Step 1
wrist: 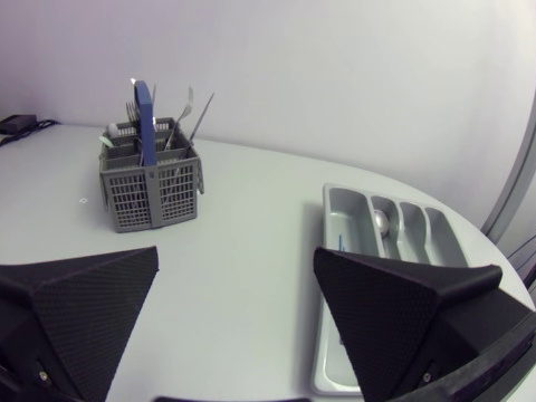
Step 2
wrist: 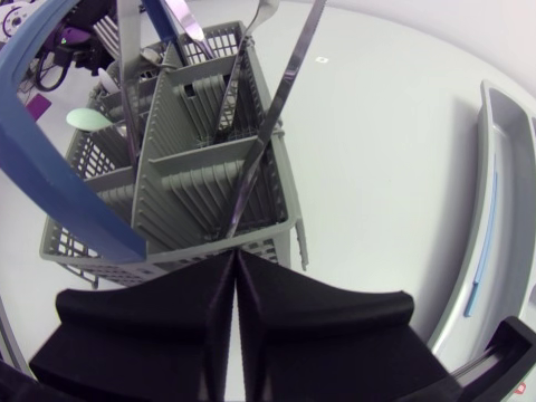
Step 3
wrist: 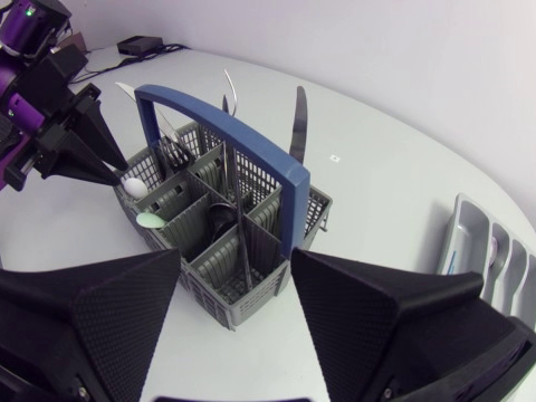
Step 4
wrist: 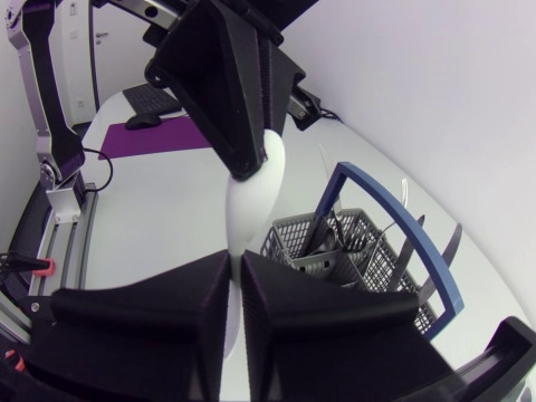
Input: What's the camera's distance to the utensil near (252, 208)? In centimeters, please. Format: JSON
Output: {"answer_cm": 7.9}
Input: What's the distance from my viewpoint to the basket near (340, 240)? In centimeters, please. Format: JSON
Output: {"answer_cm": 32.5}
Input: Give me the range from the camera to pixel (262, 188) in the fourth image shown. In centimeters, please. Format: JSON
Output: {"answer_cm": 7.7}
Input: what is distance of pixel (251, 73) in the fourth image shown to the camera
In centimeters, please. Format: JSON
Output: {"answer_cm": 8.3}
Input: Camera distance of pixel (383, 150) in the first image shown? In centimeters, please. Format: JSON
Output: {"answer_cm": 67.9}
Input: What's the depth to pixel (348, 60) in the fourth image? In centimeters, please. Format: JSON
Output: {"answer_cm": 88.9}
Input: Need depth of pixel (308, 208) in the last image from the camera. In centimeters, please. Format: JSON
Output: {"answer_cm": 54.4}
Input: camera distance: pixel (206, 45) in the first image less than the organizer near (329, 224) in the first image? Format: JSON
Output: {"answer": false}
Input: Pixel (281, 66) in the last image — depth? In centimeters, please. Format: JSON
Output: {"answer_cm": 10.9}
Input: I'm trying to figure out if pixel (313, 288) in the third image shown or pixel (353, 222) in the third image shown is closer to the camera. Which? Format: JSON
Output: {"answer": "pixel (313, 288) in the third image shown"}
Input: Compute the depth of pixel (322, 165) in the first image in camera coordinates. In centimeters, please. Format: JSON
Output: {"answer_cm": 66.7}
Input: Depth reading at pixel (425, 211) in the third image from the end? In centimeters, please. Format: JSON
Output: {"answer_cm": 21.5}
